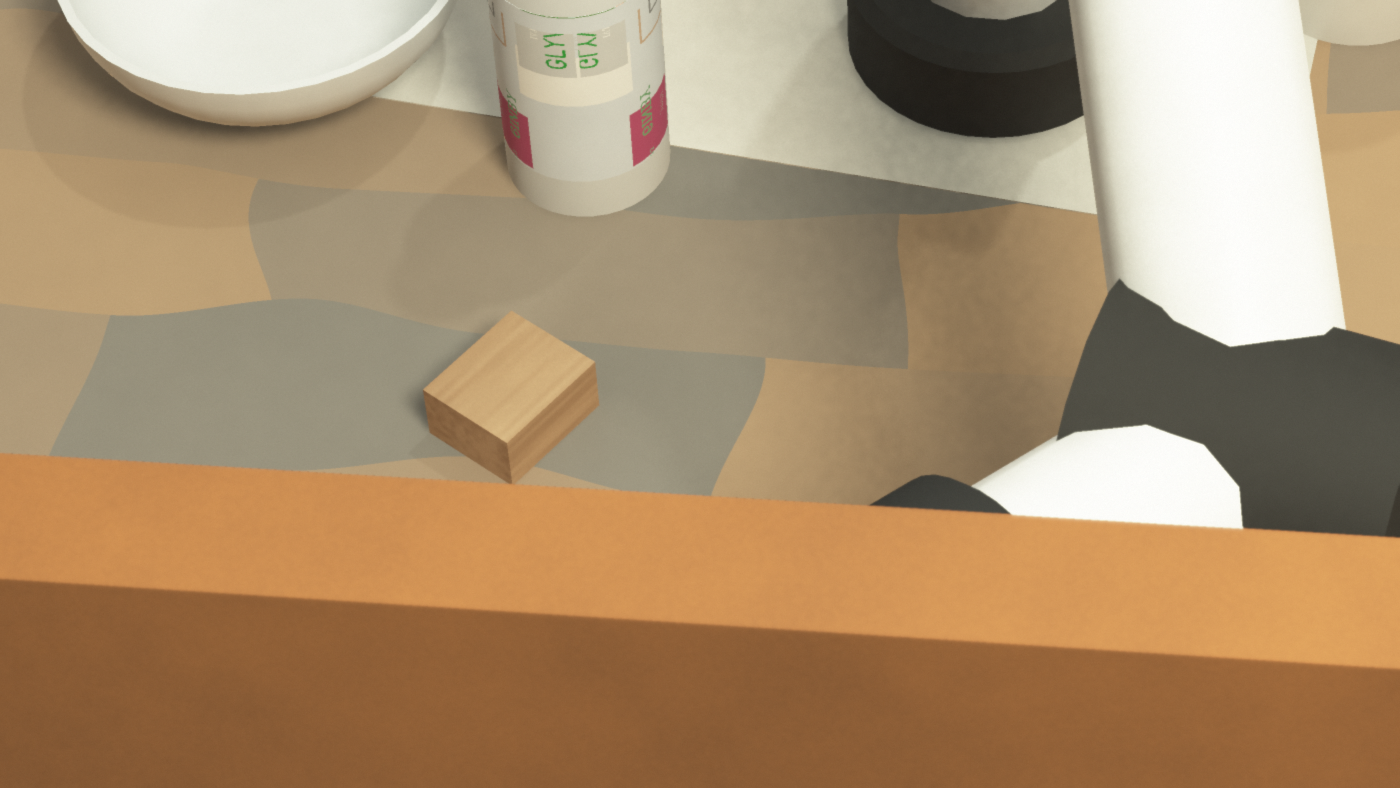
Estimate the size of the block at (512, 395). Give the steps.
True size ≈ 4.2 cm
Opposite edges: (456, 448), (566, 345)
Size in pixels = √((566 − 456)² + (448 − 345)²) = 151 px
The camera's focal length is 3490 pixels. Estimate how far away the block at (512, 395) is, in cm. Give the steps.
Depth = focal length × true size ÷ size in pixels = 3490 × 4.2 ÷ 151 = 97.1 cm
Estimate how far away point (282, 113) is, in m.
1.025
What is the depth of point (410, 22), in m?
1.075
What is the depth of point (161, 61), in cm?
107.3
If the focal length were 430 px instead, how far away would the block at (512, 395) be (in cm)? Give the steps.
Depth = focal length × true size ÷ size in pixels = 430 × 4.2 ÷ 151 = 12.0 cm
